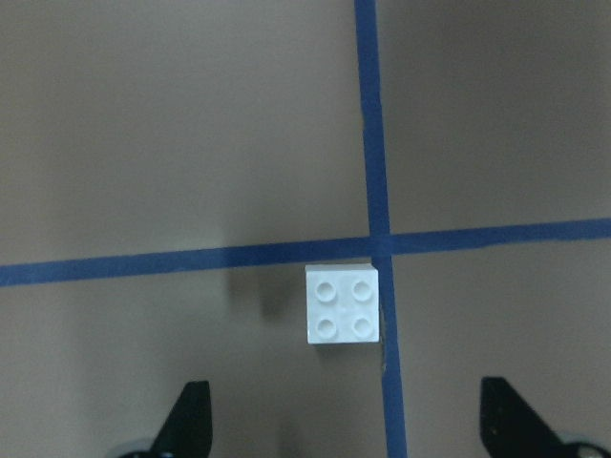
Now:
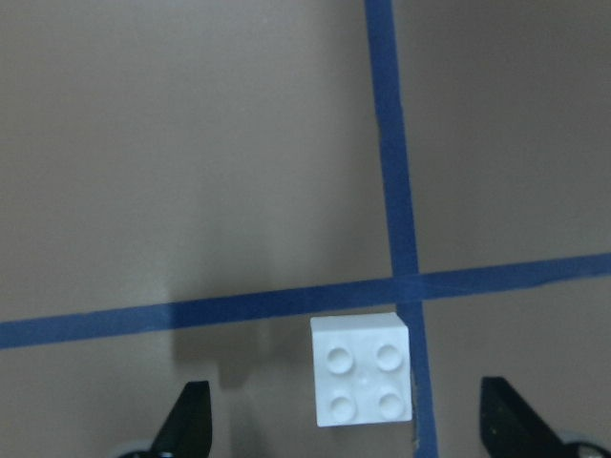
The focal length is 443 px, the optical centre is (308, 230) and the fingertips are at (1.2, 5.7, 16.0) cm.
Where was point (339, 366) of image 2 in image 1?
[325, 296]
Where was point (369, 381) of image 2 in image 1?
[348, 309]
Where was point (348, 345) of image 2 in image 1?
[333, 281]
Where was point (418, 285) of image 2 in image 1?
[389, 243]
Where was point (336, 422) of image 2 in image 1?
[322, 340]
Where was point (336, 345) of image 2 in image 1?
[324, 281]
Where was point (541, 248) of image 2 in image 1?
[484, 218]
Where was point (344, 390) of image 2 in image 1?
[328, 315]
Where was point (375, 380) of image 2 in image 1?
[352, 308]
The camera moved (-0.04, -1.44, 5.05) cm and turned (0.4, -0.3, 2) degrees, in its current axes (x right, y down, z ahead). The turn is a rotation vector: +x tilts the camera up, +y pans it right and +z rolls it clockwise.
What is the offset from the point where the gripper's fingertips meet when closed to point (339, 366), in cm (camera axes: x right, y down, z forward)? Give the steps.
Same point in image 1: (325, 296)
Lens distortion: small
Corrected for the turn = (325, 296) rotated by (-0.4, 0.3, -2) degrees = (330, 299)
Parallax in y = 299 - 366 = -67 px
Pixels from centre = 299 - 230 = 69 px
Depth = (focal length × move down - pixels from centre × move ahead) / parallax = (443 × (-1.44) - 69 × 5.05) / (-67) = (-637.92 - 348.45) / (-67) = -986.37 / (-67) = 14.7 cm
Right of the camera = (x - centre x) × depth / focal length = (339 - 308) × 14.7 / 443 = 1.0 cm
Down from the camera = (y - centre y) × depth / focal length = (366 - 230) × 14.7 / 443 = 4.5 cm
From the fingertips = (right, down, depth) - fingertips = (1.0, 4.5, 14.7) - (1.2, 5.7, 16.0) = (-0.2, -1.2, -1.3) cm
Would the fingertips close on that exact spot? maybe
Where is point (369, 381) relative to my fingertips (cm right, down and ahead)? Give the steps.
Same point in image 1: (348, 309)
Lens distortion: small
Corrected for the turn = (348, 309) rotated by (-0.4, 0.3, -2) degrees = (353, 311)
Parallax in y = 311 - 381 = -70 px
Pixels from centre = 311 - 230 = 81 px
Depth = (focal length × move down - pixels from centre × move ahead) / parallax = (443 × (-1.44) - 81 × 5.05) / (-70) = (-637.92 - 409.05) / (-70) = -1046.97 / (-70) = 15.0 cm
Right of the camera = (x - centre x) × depth / focal length = (369 - 308) × 15.0 / 443 = 2.1 cm
Down from the camera = (y - centre y) × depth / focal length = (381 - 230) × 15.0 / 443 = 5.1 cm
From the fingertips = (right, down, depth) - fingertips = (2.1, 5.1, 15.0) - (1.2, 5.7, 16.0) = (0.9, -0.6, -1.0) cm
Would the fingertips close on that exact spot? yes
